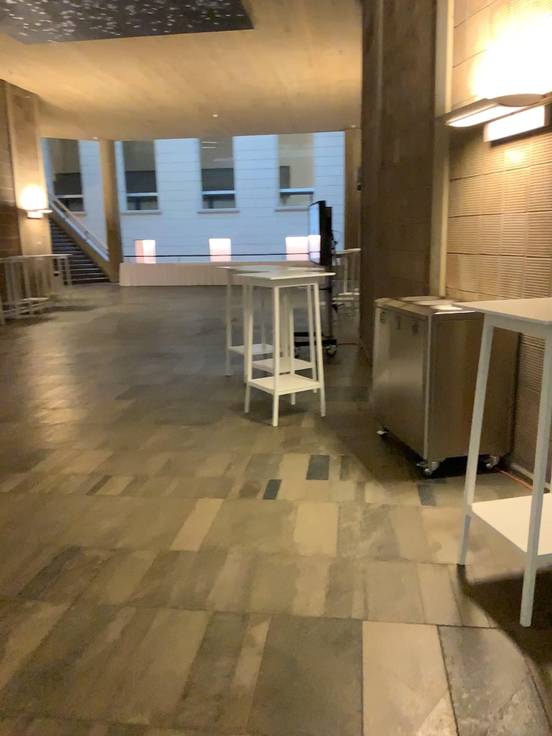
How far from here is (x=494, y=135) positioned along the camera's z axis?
3.71 metres

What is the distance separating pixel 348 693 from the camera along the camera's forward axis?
1986 millimetres

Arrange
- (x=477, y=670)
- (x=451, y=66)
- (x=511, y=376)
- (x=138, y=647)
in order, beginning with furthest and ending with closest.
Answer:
1. (x=451, y=66)
2. (x=511, y=376)
3. (x=138, y=647)
4. (x=477, y=670)

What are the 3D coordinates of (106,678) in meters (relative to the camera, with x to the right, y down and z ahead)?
(-0.57, 1.08, 2.07)

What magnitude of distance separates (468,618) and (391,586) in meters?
0.34

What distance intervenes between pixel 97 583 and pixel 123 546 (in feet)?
1.05

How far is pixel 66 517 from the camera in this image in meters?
3.26

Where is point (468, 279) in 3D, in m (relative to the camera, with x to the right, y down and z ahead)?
(1.32, -0.55, 4.15)

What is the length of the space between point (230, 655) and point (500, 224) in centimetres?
290

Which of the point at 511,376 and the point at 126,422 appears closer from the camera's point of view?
the point at 511,376

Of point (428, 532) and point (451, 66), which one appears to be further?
point (451, 66)

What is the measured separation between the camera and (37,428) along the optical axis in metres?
4.75

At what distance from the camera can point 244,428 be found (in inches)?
188

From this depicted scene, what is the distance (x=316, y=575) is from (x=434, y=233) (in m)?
2.89

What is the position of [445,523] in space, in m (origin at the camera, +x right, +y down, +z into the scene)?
(0.87, 0.83, 3.11)

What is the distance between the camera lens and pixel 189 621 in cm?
238

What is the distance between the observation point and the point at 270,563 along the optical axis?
2.79 meters

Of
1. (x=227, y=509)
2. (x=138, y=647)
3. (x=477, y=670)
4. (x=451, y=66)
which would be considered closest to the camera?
(x=477, y=670)

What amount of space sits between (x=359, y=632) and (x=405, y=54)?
4391 mm

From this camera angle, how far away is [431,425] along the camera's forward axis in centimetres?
369

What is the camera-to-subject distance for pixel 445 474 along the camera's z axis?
12.3 feet

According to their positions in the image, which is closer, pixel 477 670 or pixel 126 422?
pixel 477 670

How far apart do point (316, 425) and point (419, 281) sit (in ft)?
4.68
